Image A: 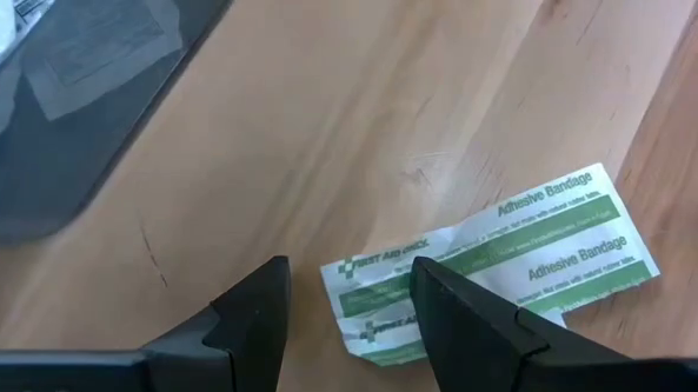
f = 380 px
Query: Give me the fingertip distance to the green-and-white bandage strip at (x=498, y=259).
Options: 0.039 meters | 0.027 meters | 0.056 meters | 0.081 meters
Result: 0.039 meters
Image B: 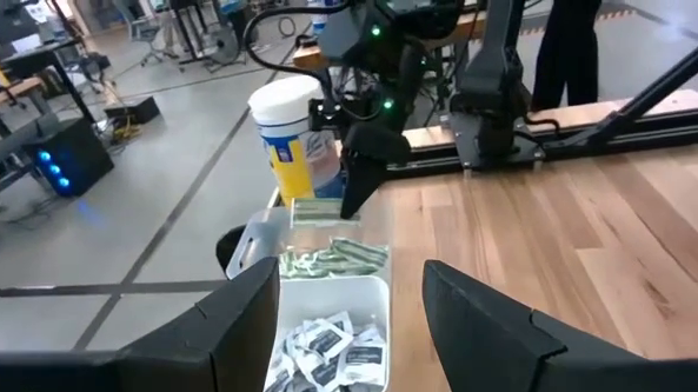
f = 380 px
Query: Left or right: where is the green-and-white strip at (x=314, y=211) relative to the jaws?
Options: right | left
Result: left
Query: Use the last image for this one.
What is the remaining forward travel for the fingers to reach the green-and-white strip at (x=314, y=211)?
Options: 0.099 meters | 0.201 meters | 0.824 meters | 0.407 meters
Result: 0.407 meters
